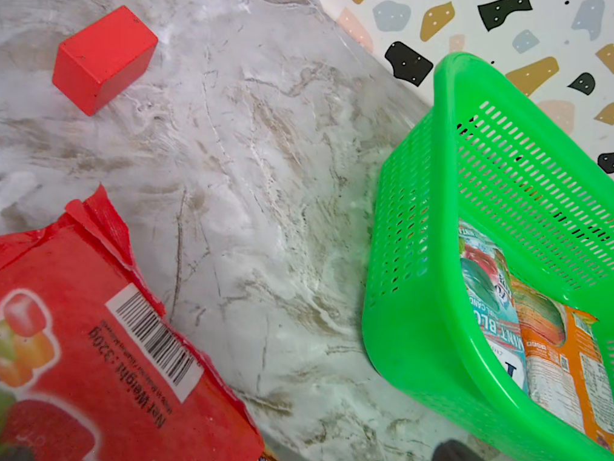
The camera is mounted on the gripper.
Out of point [181, 440] and point [254, 51], closest to the camera is point [181, 440].
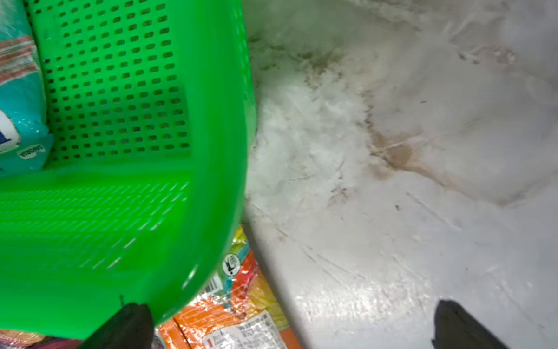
Out of point [193, 324] and point [407, 25], closest to the camera is point [407, 25].
